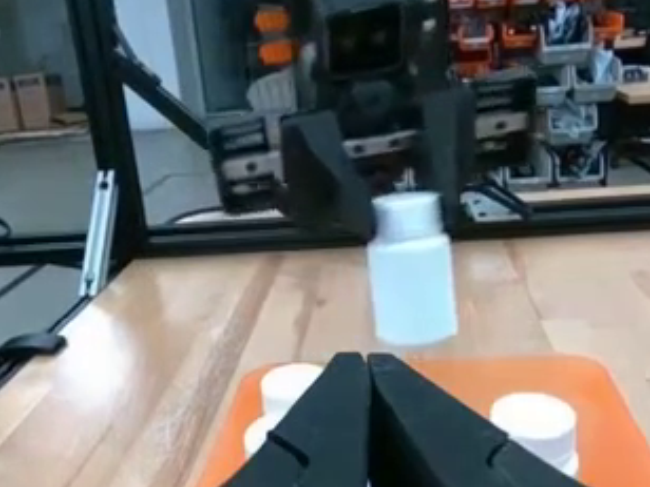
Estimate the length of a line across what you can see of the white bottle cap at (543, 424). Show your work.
Physical size ≈ 3.8 cm
Opposite edges: (498, 399), (575, 443)
Size in the image = √((575 - 498)² + (443 - 399)²) = 89 px
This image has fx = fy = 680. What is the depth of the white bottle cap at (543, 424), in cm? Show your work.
Depth = focal length · physical size / size in the image = 680 · 3.8 / 89 = 29.0 cm
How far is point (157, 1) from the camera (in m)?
4.666
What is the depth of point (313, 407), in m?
0.081
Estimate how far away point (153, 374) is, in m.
0.527
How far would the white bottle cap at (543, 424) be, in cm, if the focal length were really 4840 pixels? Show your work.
Depth = focal length · physical size / size in the image = 4840 · 3.8 / 89 = 206.7 cm
